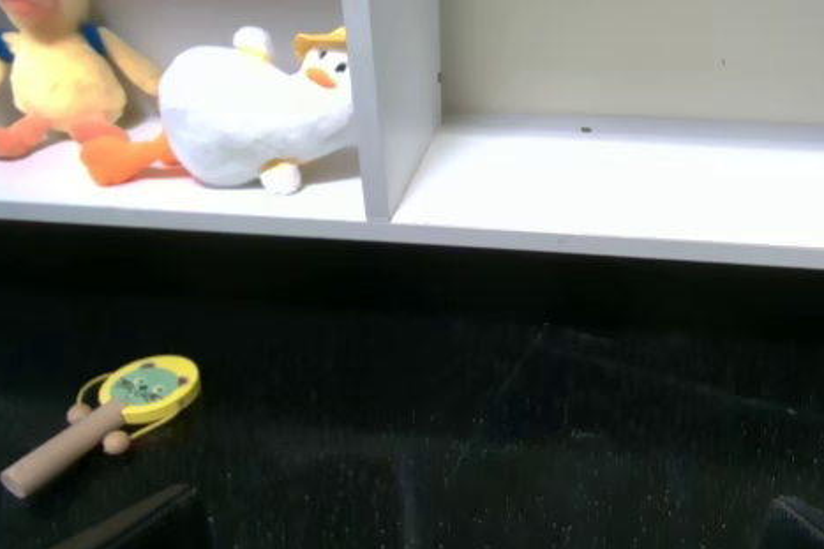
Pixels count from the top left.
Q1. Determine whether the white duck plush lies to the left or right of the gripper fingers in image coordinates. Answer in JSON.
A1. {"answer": "left"}

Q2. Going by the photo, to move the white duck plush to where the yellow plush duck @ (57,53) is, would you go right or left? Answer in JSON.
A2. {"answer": "left"}

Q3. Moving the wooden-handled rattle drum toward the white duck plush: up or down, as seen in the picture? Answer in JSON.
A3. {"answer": "up"}

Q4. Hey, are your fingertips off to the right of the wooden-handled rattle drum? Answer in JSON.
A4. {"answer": true}

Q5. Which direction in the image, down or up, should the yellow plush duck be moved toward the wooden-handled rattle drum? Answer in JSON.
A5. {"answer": "down"}

